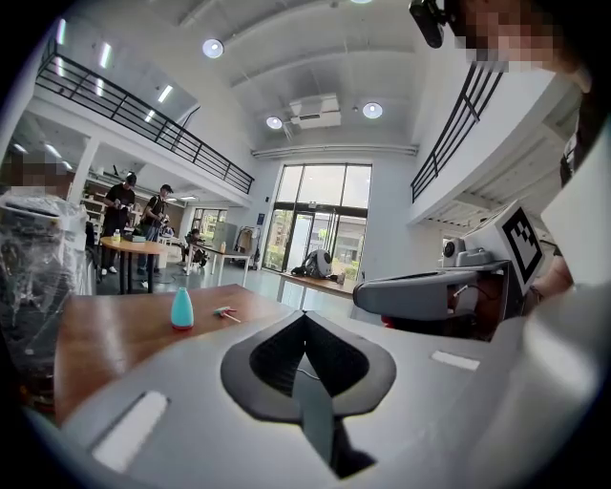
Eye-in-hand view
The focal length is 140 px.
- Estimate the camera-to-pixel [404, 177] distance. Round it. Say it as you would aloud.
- Three hundred seventy-two centimetres
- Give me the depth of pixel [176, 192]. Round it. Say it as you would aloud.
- Four hundred forty-seven centimetres
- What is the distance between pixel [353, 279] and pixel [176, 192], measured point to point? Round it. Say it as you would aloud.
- Seven hundred twenty-seven centimetres
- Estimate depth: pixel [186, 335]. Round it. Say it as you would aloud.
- Thirty-four centimetres
